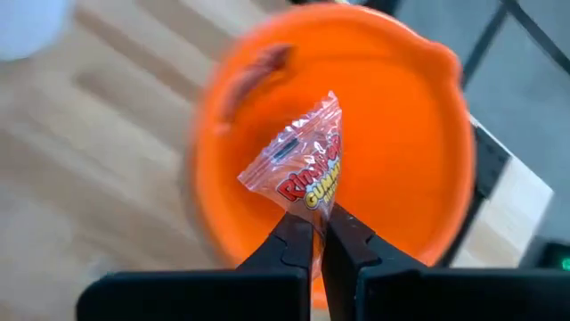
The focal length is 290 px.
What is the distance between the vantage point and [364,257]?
2.49 inches

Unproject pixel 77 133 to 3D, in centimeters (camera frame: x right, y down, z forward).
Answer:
(-17.8, -2.3, 23.9)

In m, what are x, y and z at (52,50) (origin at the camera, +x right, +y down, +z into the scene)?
(-0.196, -0.090, 0.234)

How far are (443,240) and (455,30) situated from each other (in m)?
1.62

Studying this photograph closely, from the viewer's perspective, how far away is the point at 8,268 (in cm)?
22.6

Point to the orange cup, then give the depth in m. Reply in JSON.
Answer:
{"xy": [410, 152], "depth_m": 0.210}

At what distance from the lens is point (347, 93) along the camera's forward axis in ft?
0.76

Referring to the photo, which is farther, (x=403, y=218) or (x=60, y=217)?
(x=60, y=217)

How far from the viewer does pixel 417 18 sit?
136.6cm

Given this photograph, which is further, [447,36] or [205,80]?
[447,36]

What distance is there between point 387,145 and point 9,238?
30.7 centimetres

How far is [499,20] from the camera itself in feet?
5.01

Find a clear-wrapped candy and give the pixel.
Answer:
[301,160]

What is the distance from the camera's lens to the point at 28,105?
23.0 cm

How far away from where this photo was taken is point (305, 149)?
10.9 cm

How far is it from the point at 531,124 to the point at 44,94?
2063mm

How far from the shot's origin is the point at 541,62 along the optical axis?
161.8cm

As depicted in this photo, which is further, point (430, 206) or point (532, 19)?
point (532, 19)

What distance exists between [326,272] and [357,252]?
2.6 centimetres
